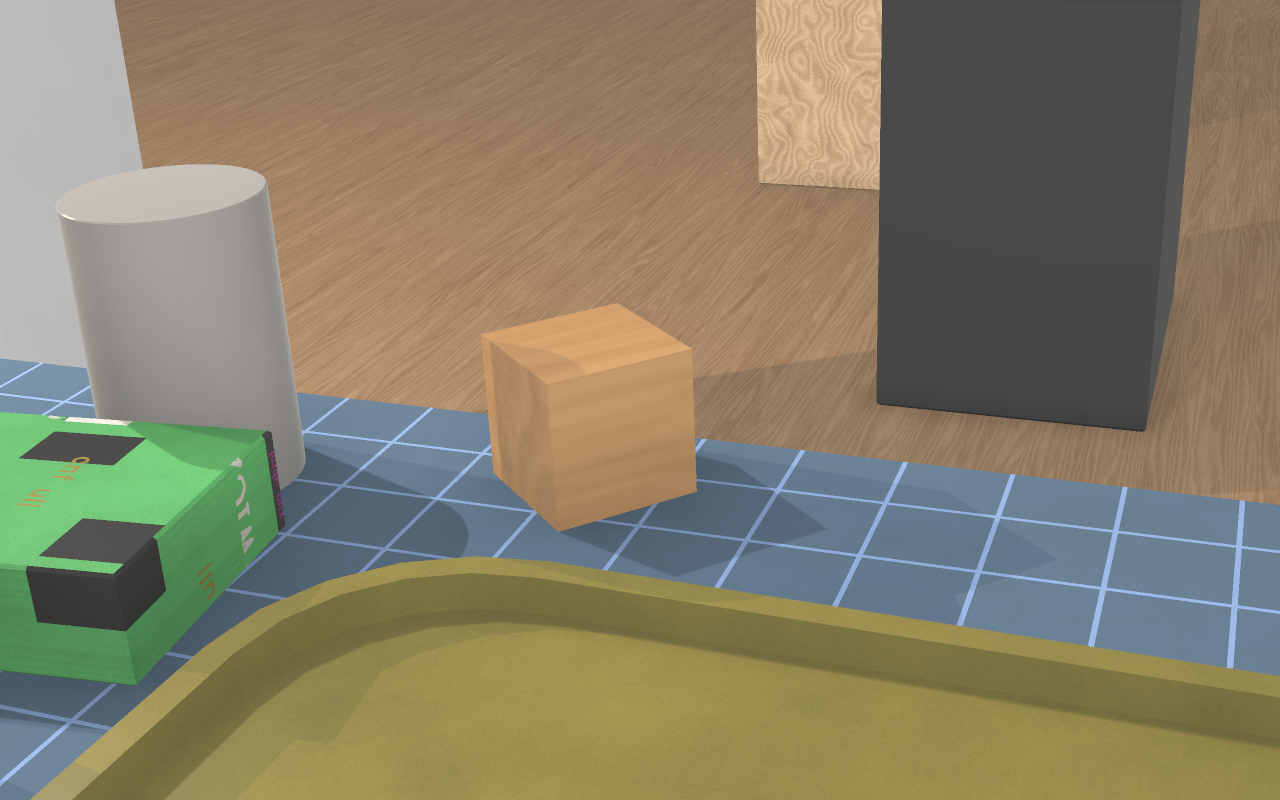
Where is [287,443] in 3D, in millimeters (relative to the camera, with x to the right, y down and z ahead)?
(-92, 11, 430)

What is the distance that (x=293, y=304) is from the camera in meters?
2.389

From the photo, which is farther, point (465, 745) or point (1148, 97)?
point (1148, 97)

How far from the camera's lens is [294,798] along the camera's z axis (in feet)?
1.000

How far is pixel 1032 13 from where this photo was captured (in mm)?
1727

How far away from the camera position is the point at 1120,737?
0.311 metres

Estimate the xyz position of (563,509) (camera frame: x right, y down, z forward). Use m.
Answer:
(-0.019, 0.027, 0.401)

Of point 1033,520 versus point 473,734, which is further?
point 1033,520

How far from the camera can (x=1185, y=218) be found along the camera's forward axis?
256.9 cm

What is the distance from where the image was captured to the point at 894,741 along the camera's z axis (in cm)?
31.3

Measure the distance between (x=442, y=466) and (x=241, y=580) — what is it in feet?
0.232

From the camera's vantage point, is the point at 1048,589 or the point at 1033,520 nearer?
the point at 1048,589

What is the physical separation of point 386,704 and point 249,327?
0.395ft

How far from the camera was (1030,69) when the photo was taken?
1.750 meters

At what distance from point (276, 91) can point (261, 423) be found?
11.209 ft

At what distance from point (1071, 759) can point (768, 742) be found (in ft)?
0.185

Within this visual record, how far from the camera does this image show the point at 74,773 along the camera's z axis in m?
0.300
